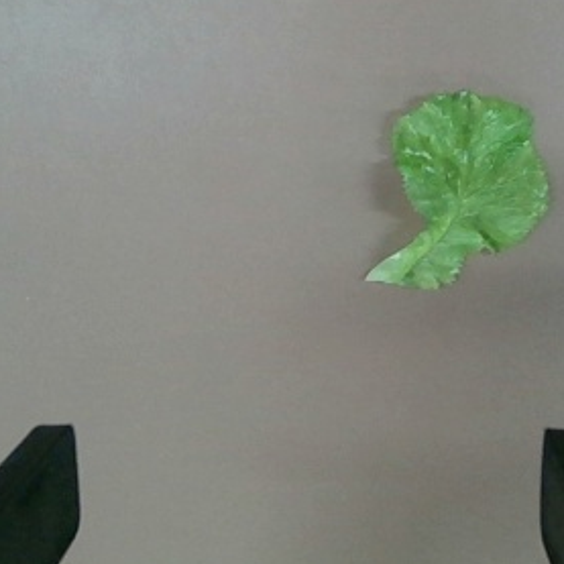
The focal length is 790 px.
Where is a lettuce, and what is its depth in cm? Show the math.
Position in the image: (467, 184)
Endpoints: (450, 282), (482, 95)
Size in the image = sqrt((482 - 450)^2 + (282 - 95)^2) = 190 px
Physical size ≈ 14.4 cm
Depth = focal length * physical size / size in the image = 790 * 14.4 / 190 = 59.9 cm
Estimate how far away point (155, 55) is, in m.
0.582
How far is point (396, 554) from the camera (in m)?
0.637
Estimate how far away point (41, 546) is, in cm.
13.6
